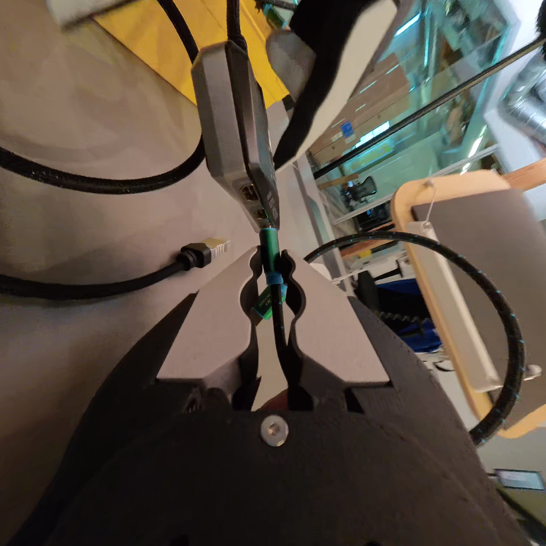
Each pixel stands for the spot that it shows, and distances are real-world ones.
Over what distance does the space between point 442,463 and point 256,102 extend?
125 mm

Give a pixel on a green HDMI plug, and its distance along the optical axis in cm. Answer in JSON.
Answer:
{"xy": [269, 251], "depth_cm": 13.1}

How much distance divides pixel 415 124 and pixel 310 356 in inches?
253.84

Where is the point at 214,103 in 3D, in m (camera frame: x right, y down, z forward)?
(-0.021, -0.060, 0.081)

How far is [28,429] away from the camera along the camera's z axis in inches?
3.45

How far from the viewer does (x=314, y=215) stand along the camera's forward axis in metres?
0.568

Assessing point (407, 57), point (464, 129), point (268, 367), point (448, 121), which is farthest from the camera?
point (407, 57)

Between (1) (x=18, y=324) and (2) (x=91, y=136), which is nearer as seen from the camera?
(1) (x=18, y=324)

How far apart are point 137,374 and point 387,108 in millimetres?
4202

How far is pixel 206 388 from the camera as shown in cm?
6.2

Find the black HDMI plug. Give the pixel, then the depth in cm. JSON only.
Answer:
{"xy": [206, 251], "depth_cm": 18.0}

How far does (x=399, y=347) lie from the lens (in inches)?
2.88

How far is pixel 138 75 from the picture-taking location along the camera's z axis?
20.8cm

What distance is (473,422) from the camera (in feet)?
11.836

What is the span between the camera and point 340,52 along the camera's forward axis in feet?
0.348

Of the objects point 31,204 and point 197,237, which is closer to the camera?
point 31,204

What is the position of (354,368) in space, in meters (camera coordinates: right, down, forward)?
(0.024, 0.028, 0.067)

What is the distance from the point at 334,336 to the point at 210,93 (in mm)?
94

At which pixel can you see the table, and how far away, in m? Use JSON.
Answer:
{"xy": [88, 118], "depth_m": 0.153}

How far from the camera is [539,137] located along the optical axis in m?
2.626
